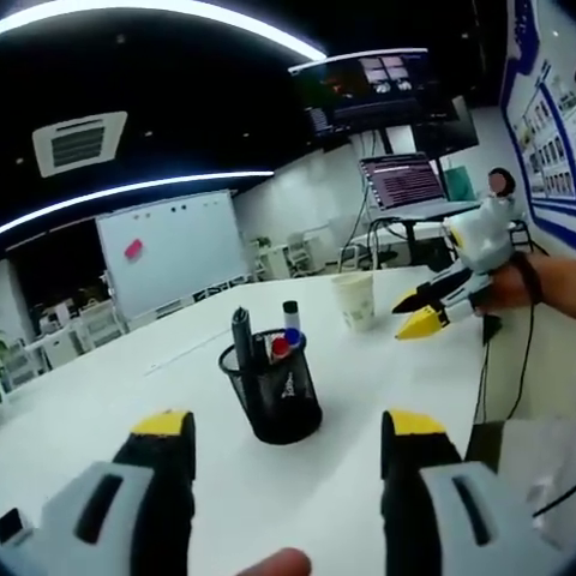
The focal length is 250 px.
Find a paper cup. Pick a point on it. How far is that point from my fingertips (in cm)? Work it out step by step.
Where the fingertips would meet: at (282, 389), depth ≈ 12.4 cm
Paper cup: at (354, 288), depth ≈ 39.5 cm
Forward = object depth - fingertip depth = 39.5 - 12.4 = 27.1 cm
Right of the fingertips ≈ 11.0 cm
Down from the fingertips ≈ -5.6 cm
Distance = √(forward² + right² + down²) = √(27.1² + 11.0² + (-5.6)²) = 29.8 cm
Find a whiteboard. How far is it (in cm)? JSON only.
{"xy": [191, 251], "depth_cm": 141.1}
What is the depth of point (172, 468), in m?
0.064
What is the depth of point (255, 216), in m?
6.171
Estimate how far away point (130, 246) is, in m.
1.160
